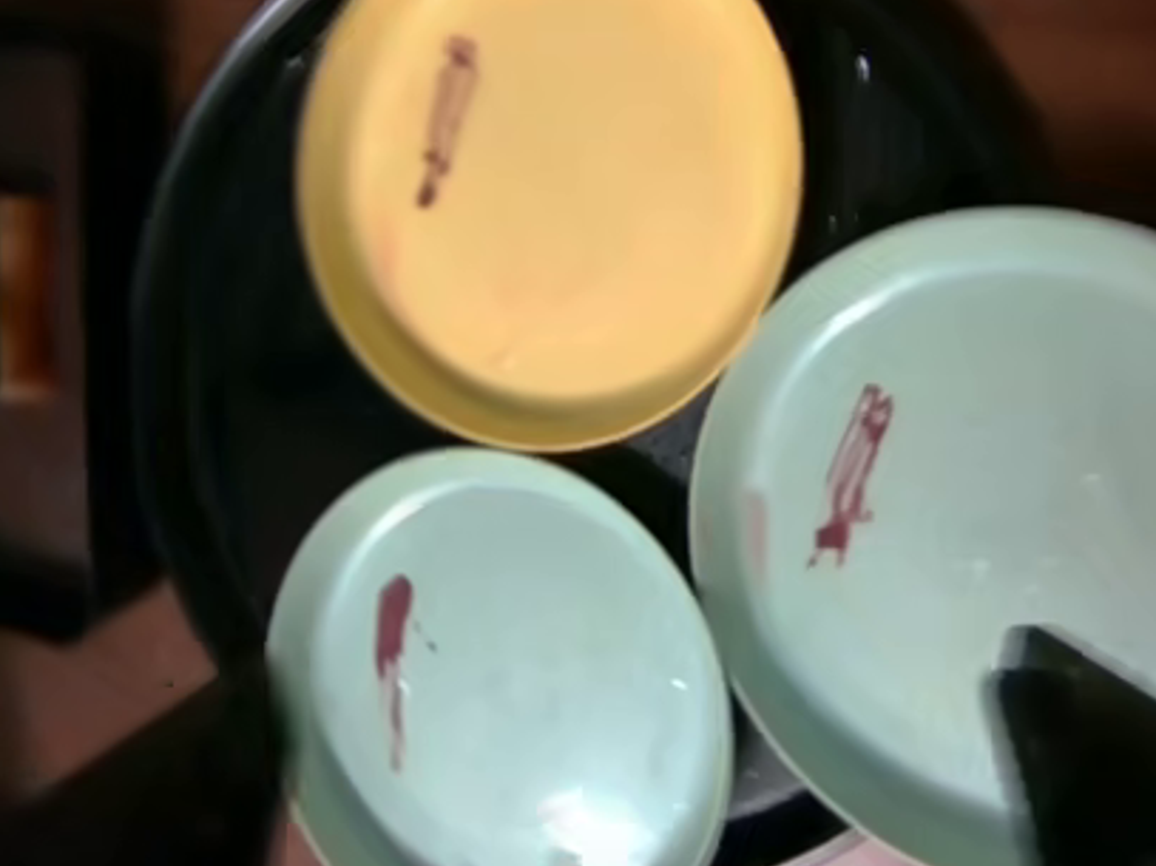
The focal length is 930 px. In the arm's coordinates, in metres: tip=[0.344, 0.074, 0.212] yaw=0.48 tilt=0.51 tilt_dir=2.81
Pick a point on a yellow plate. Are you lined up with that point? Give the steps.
Yellow plate: at (546, 154)
Going straight down, the gripper lands at: (862, 449)
Gap right in the image ≈ -0.113 m
Gap up in the image ≈ 0.098 m
Image right, in the arm's axes = (cos(yaw), sin(yaw)) = (cos(0.48), sin(0.48)) = (0.887, 0.462)
Image up, in the arm's axes = (-sin(yaw), cos(yaw)) = (-0.462, 0.887)
Move = gap right × image right + gap up × image up = -0.113 × (0.887, 0.462) + 0.098 × (-0.462, 0.887) = (-0.146, 0.035) m
Target = tip + move = (0.344, 0.074) + (-0.146, 0.035) = (0.198, 0.109) m
Length of the move = √((-0.146)² + 0.035²) = 0.150 m
Lined up (within 0.02 m)? 0.150 ≥ 0.02, so no
